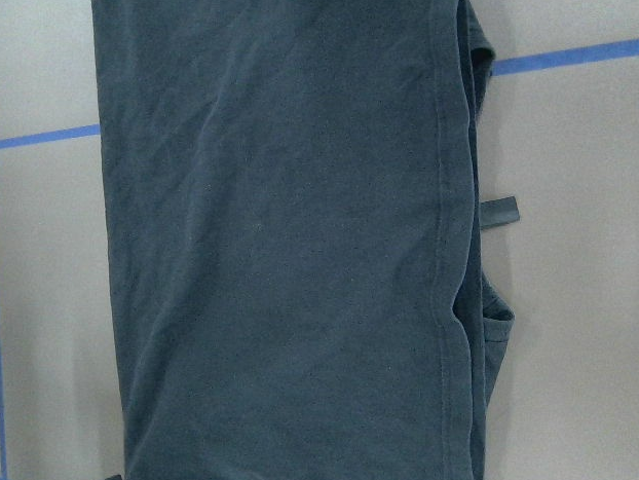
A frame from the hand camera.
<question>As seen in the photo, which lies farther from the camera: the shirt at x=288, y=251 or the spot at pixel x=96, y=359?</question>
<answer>the spot at pixel x=96, y=359</answer>
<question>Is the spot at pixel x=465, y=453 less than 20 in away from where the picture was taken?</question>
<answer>yes</answer>
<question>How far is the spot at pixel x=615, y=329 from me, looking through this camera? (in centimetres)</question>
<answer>29.4 cm</answer>
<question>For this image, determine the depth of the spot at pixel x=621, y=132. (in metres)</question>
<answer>0.288 m</answer>
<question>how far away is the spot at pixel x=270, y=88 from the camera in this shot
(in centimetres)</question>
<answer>38.2 cm</answer>
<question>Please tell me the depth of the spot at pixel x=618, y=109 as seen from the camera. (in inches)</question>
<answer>11.3 in</answer>
